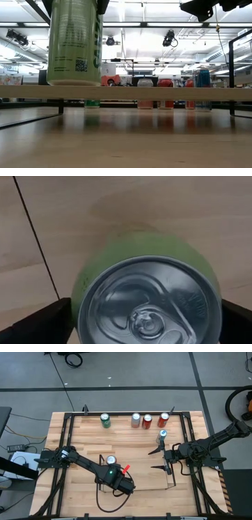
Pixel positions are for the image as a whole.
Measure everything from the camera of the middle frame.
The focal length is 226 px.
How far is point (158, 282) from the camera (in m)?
0.09
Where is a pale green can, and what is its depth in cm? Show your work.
Pixel: (142, 275)
Opposite edges: (71, 307), (221, 307)
Size in pixels = 221 - 71 = 150 px
True size ≈ 6.0 cm
Distance = focal length × true size / size in pixels = 226 × 6.0 / 150 = 9.0 cm
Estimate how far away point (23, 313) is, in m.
0.27
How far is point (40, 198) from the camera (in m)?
0.19
